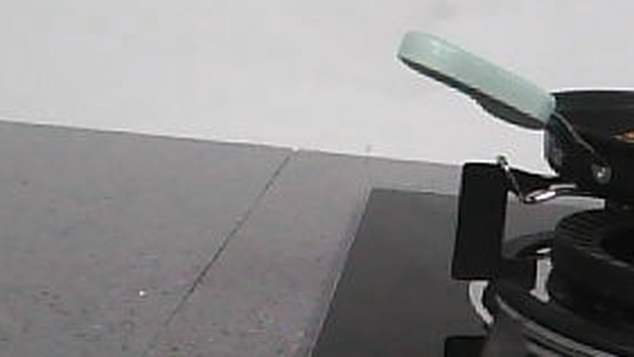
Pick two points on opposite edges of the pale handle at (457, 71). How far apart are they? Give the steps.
Physical size ~ 6.1 cm
Edges: (400, 43), (550, 117)
Size in the image = sqrt((550 - 400)**2 + (117 - 43)**2) = 167 px
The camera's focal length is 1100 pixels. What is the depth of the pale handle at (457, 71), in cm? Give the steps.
Depth = focal length * physical size / size in the image = 1100 * 6.1 / 167 = 40.2 cm
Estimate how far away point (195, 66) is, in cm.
72.6
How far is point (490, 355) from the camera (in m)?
0.12
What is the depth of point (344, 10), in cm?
71.6
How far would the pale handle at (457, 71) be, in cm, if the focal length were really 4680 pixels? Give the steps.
Depth = focal length * physical size / size in the image = 4680 * 6.1 / 167 = 170.9 cm
